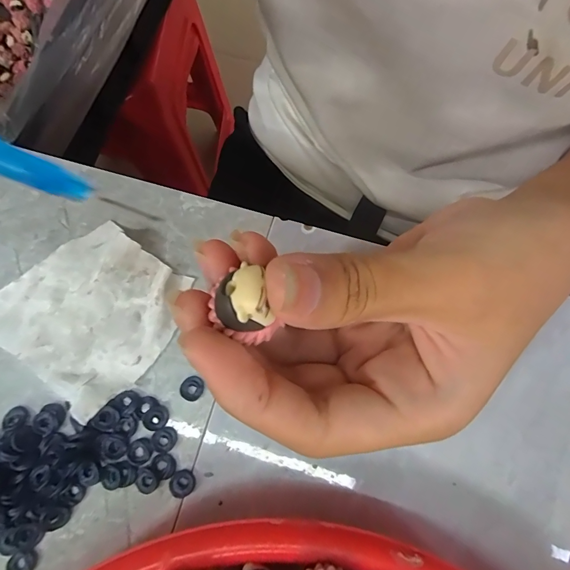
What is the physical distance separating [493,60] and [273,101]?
0.222 m

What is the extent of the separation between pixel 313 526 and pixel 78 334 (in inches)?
4.43

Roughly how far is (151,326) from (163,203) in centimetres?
5.7

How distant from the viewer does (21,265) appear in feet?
0.520

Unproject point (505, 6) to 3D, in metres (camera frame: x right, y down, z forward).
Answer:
(0.088, -0.111, 0.147)

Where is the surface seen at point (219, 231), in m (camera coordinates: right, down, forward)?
(-0.029, -0.024, 0.164)

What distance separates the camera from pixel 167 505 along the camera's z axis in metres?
0.136

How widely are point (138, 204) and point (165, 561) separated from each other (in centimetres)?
13.4

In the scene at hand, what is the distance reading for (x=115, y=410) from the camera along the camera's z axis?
0.141 meters

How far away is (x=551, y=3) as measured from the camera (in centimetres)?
13.9

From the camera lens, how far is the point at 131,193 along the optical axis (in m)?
0.167

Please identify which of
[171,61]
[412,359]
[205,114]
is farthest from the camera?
[205,114]

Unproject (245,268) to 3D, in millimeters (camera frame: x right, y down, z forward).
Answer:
(-9, -4, 88)

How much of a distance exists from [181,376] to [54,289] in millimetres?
65

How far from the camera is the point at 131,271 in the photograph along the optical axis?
0.155m

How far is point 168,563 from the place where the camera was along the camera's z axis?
106mm

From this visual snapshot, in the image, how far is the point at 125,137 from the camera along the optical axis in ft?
1.712

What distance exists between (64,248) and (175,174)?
1.648 feet

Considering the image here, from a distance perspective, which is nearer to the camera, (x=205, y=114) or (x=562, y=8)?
(x=562, y=8)

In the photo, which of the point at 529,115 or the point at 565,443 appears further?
the point at 529,115

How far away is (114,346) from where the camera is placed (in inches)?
5.77

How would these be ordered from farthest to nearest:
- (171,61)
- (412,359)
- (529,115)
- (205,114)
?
(205,114) → (171,61) → (529,115) → (412,359)
